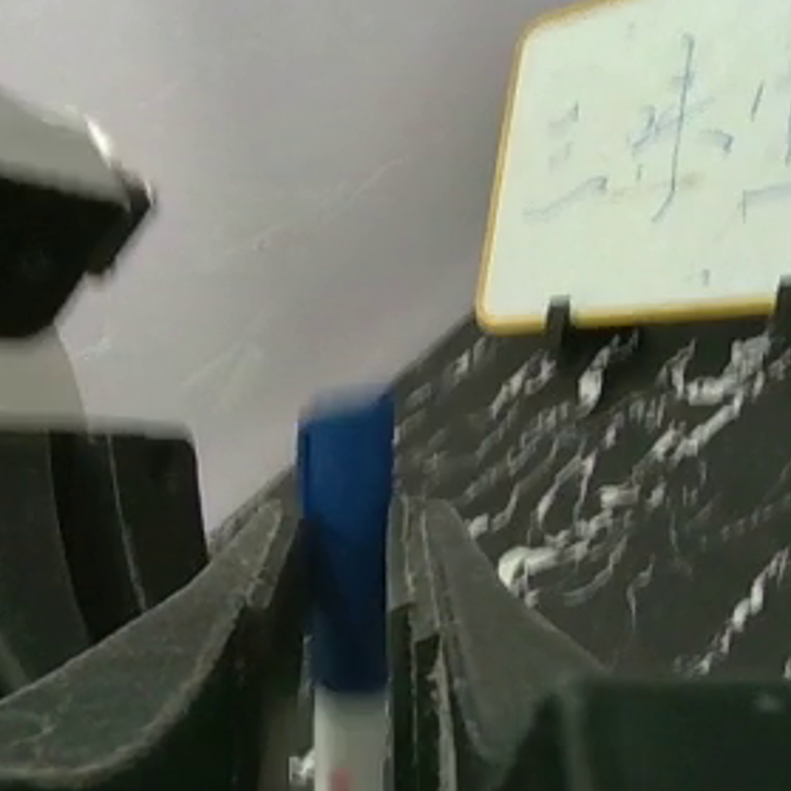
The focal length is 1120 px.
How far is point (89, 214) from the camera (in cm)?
20.5
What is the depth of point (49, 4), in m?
0.667
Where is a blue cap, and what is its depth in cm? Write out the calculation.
Location: (344, 438)
Edges: (345, 401), (345, 690)
Size in the image = 690 - 401 = 289 px
Actual size ≈ 3.8 cm
Depth = focal length × actual size / size in the image = 1120 × 3.8 / 289 = 14.7 cm
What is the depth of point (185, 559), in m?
0.214
